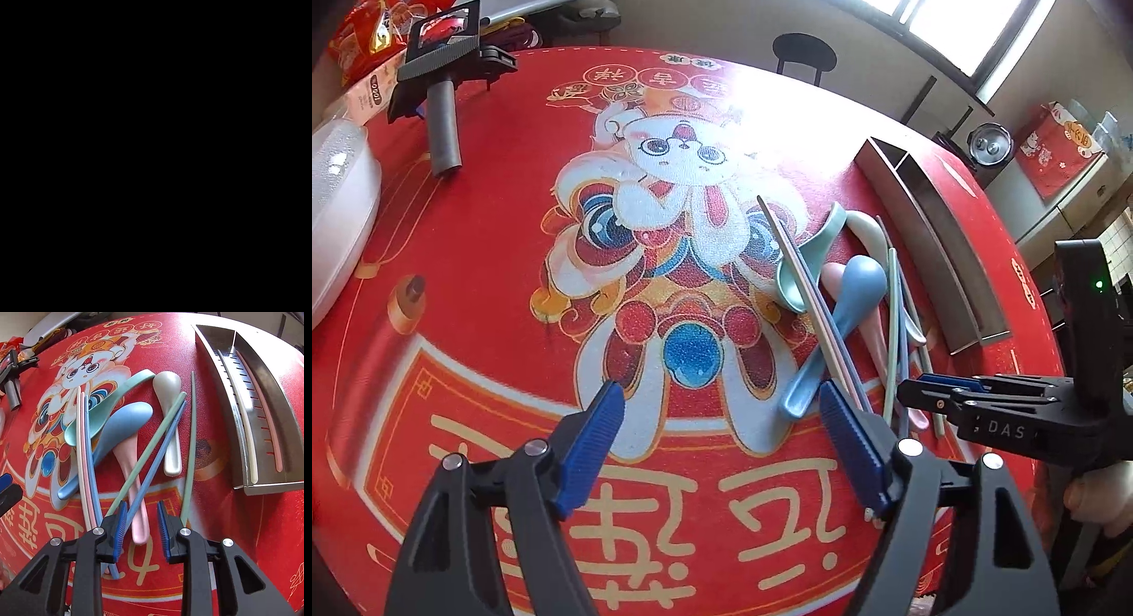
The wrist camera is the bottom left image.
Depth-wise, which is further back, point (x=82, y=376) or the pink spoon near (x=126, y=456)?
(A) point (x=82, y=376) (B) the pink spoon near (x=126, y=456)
A
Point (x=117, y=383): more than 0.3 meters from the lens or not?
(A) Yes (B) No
B
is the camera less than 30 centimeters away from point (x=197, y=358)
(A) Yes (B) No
A
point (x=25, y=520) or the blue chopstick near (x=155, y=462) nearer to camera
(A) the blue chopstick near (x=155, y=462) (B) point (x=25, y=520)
A
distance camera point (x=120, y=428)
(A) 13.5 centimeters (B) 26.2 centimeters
A
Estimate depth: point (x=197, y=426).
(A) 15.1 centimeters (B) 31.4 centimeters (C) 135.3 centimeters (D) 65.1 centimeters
A
